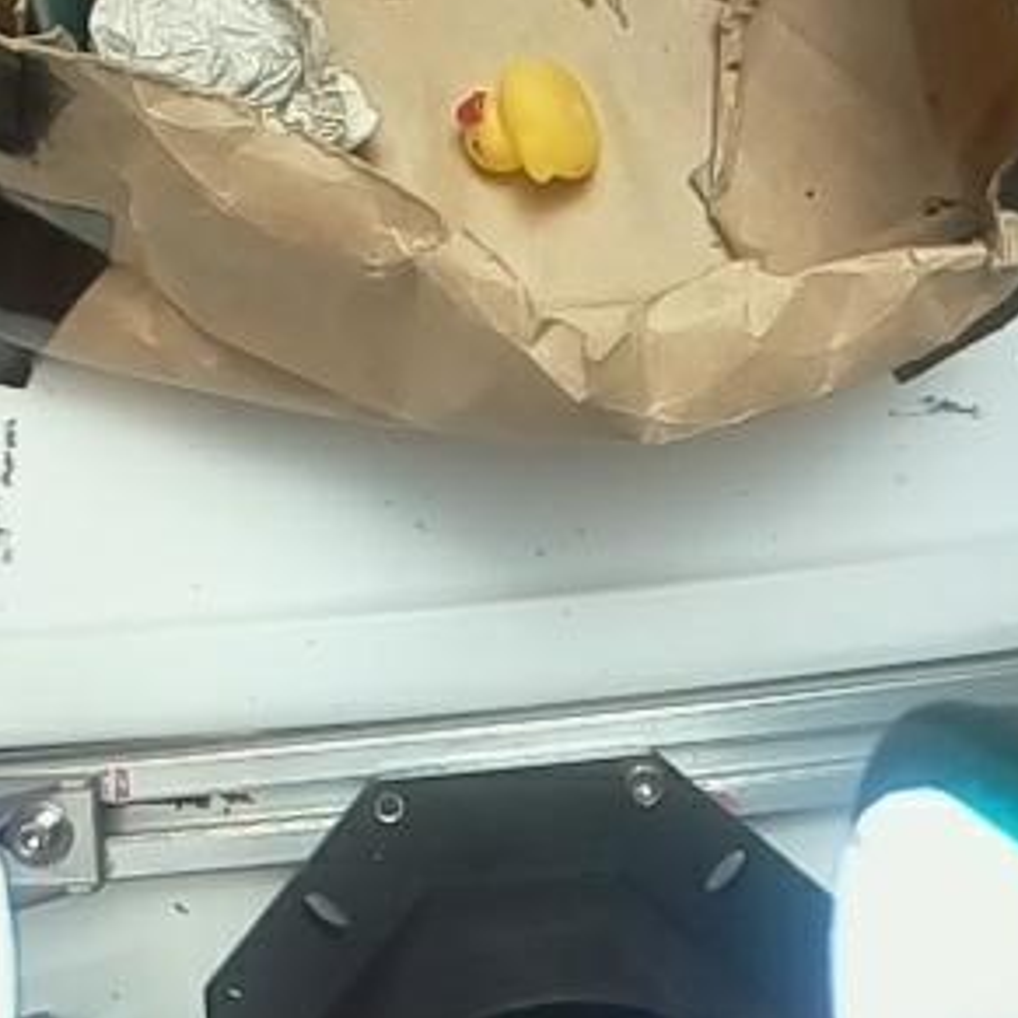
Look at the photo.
> how wide would u say the duck near [529, 127] is
1) 0.007 m
2) 0.011 m
3) 0.033 m
4) 0.019 m
3)
